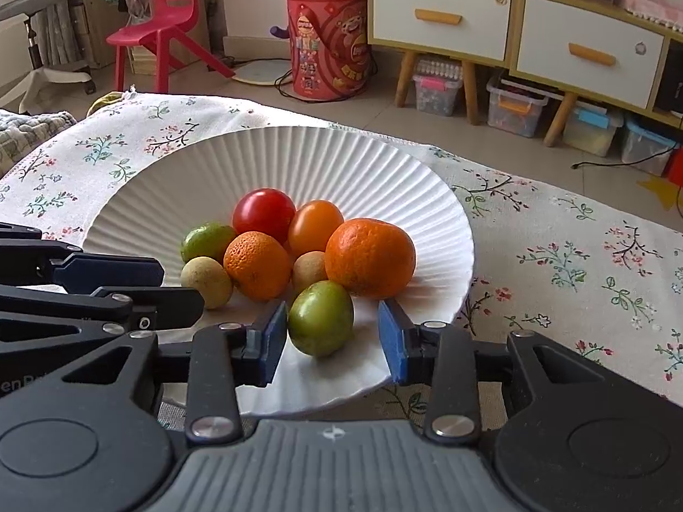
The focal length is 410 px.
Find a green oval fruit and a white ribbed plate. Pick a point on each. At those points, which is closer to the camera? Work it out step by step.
Green oval fruit: at (322, 314), depth: about 13.6 cm
White ribbed plate: at (355, 170), depth: about 26.3 cm
Depths: 13.6 < 26.3
Closer: green oval fruit
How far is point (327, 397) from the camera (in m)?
0.133
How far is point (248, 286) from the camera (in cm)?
19.6
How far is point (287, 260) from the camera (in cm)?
20.3
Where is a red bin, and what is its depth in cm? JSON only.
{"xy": [328, 17], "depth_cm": 105.1}
